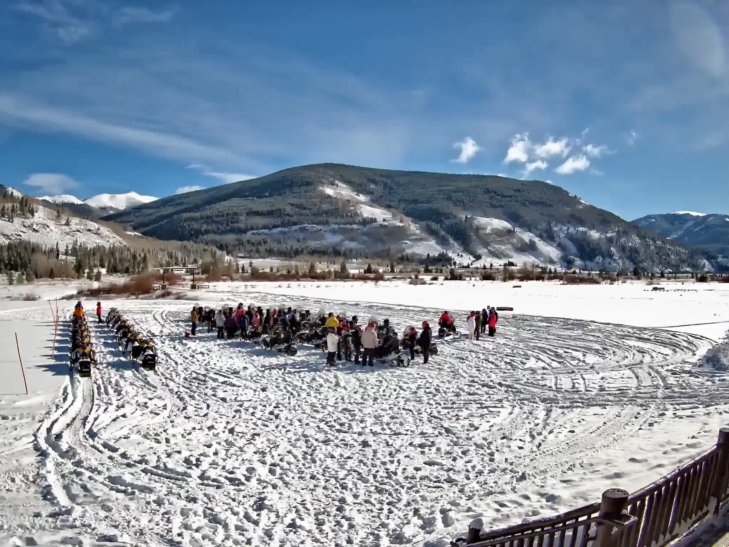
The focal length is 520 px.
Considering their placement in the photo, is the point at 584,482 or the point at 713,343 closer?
the point at 584,482

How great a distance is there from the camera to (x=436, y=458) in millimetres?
9009

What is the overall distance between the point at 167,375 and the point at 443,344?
1073 centimetres

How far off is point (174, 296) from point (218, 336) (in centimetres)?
2574

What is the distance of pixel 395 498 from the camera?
744cm

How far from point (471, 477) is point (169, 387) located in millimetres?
8625

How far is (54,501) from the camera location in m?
6.84

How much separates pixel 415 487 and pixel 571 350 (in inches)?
534

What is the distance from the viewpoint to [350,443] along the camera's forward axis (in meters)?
9.64

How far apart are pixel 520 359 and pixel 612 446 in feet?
28.3

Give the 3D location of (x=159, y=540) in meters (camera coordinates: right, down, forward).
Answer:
(-2.51, 3.27, 6.12)

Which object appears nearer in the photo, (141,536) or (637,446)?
(141,536)

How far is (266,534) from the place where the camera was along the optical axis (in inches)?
250

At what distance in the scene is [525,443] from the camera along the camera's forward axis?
32.0 feet

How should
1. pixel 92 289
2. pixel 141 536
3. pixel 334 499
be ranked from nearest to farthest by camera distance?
pixel 141 536
pixel 334 499
pixel 92 289

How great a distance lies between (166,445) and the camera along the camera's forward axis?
9.20m

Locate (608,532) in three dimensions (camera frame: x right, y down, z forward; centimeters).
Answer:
(179, 191, 399)

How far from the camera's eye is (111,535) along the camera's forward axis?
611 centimetres

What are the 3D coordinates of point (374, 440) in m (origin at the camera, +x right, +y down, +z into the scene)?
(0.17, 3.18, 9.88)

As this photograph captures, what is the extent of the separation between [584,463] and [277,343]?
12.5 meters

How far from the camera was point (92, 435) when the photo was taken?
9.49 m

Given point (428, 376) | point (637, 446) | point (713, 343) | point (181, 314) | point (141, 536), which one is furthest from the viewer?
point (181, 314)

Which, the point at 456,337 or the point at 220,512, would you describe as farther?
the point at 456,337
